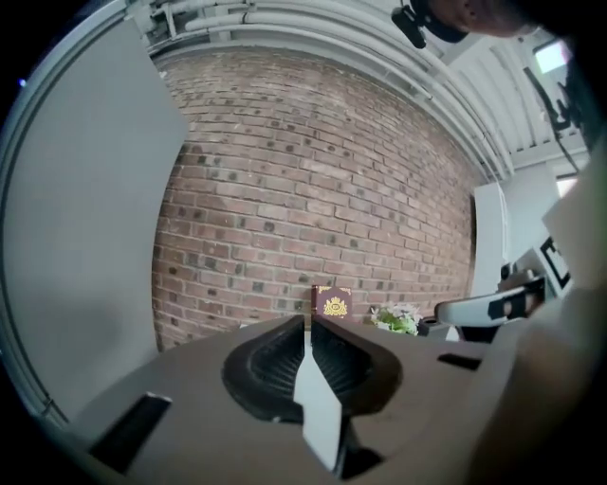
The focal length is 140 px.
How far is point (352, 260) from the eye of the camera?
602 mm

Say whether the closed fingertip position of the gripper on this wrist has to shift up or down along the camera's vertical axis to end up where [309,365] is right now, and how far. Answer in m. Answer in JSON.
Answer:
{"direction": "down", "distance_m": 0.316}

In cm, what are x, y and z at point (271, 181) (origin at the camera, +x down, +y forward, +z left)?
(-24.3, 53.6, 13.6)

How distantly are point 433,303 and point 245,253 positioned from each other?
1.18 metres

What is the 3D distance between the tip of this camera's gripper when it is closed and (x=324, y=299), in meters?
0.43

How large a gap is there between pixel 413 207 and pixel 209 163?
1045 mm

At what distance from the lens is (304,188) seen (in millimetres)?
563

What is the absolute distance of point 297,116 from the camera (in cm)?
55.8

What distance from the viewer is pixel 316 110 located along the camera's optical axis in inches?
22.73

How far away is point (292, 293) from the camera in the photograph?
54.7 cm

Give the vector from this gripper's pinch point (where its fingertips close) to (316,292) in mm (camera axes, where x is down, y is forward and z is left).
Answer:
(131, 398, -30)

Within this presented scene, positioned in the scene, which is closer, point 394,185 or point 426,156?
point 394,185

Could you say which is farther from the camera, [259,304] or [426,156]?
[426,156]

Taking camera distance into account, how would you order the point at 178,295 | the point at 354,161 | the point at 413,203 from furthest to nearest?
1. the point at 413,203
2. the point at 354,161
3. the point at 178,295

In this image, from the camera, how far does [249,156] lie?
0.52 m

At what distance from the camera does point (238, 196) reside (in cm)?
51.0

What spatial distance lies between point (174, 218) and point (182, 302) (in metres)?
0.35

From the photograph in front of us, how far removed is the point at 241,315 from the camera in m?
0.50

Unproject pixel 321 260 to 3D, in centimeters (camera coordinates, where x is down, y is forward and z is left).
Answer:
(7.3, 57.4, -6.2)

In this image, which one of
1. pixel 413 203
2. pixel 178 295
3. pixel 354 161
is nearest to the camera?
pixel 178 295

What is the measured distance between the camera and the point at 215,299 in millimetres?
484

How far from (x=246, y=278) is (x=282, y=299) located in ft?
0.54

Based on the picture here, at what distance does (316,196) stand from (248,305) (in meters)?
0.52

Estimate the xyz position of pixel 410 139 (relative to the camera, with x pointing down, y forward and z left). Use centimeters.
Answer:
(-69.1, 70.9, -70.0)

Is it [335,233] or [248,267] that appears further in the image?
[335,233]

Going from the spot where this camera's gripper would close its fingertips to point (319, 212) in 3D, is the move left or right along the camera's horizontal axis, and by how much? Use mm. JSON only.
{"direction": "right", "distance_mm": 46}

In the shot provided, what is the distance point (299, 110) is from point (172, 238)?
0.82 metres
